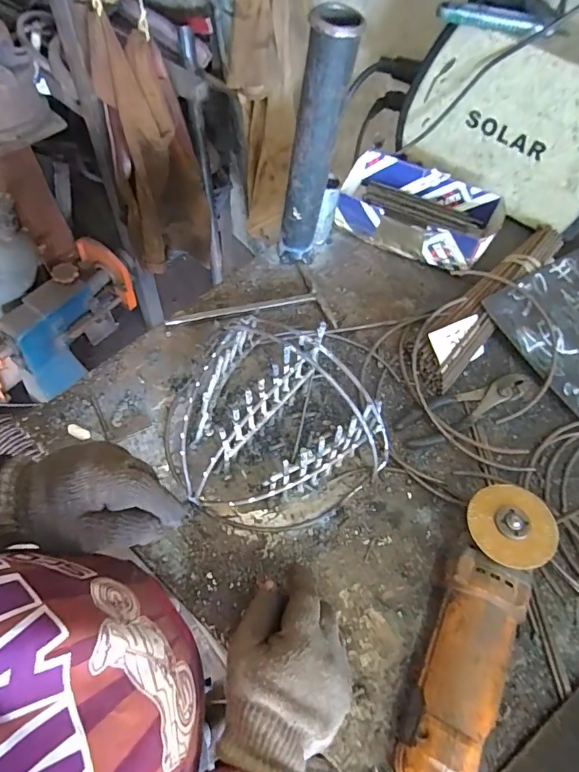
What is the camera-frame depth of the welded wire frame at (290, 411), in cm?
47.4
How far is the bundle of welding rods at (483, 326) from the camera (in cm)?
63.6
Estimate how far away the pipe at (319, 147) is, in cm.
54.6
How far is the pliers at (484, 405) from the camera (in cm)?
55.9
